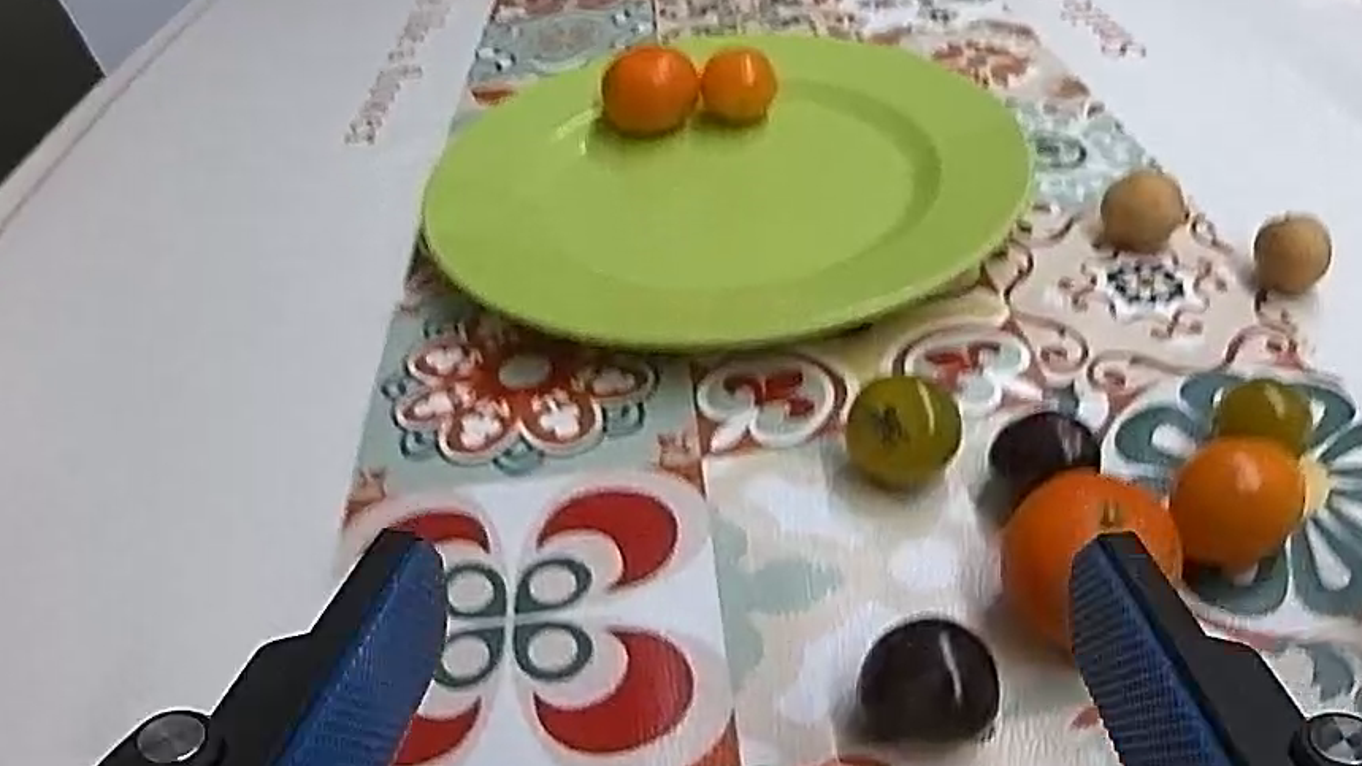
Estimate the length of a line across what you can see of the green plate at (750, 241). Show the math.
Actual size ≈ 21.4 cm
Edges: (421, 213), (1035, 174)
Size in pixels = sqrt((1035 - 421)^2 + (213 - 174)^2) = 615 px
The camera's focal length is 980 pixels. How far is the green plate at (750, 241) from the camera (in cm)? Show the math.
Depth = focal length * actual size / size in pixels = 980 * 21.4 / 615 = 34.1 cm
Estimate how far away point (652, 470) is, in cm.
25.5
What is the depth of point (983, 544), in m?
0.227
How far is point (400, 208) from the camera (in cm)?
37.7
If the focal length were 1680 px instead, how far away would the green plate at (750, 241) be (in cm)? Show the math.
Depth = focal length * actual size / size in pixels = 1680 * 21.4 / 615 = 58.5 cm
